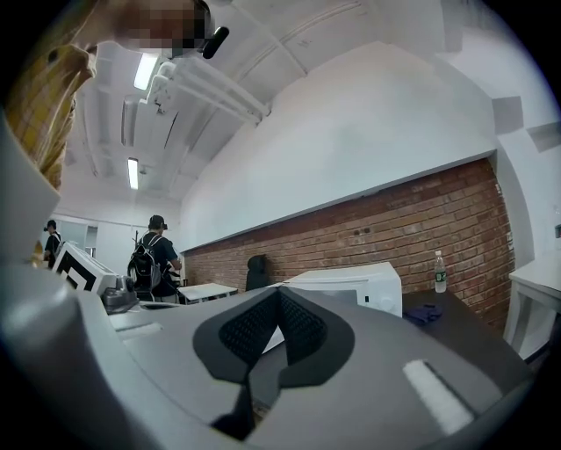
depth at the microwave at <351, 286> (mm) ... 394
the spot at pixel <318, 272> camera depth (mm) ... 648
the spot at pixel <293, 245> distance to camera (mm) ... 1131
point-to-point distance the microwave at <351, 286>–the spot at pixel <179, 146> (mm) ... 3206
proximity winner the spot at pixel <219, 261> vs the spot at pixel <183, 239> ... spot at pixel <219, 261>
deeper object, the spot at pixel <189, 301> vs the spot at pixel <345, 124> ... spot at pixel <189, 301>
